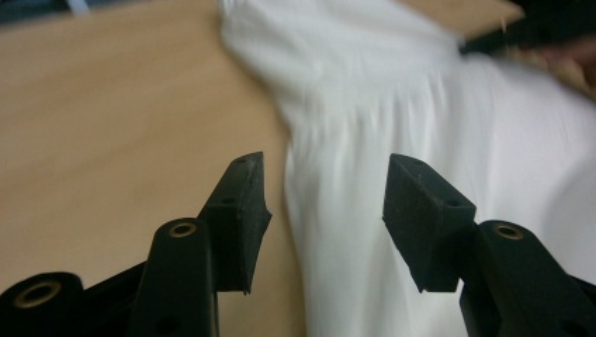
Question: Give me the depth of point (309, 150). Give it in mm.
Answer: Maybe 238 mm.

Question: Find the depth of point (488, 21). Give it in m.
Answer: Depth: 0.403 m.

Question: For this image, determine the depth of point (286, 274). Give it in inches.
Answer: 7.3 in or so.

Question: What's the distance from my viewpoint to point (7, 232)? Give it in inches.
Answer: Close to 7.2 in.

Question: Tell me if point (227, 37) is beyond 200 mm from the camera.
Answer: Yes.

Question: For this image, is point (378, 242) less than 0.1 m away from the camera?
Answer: No.

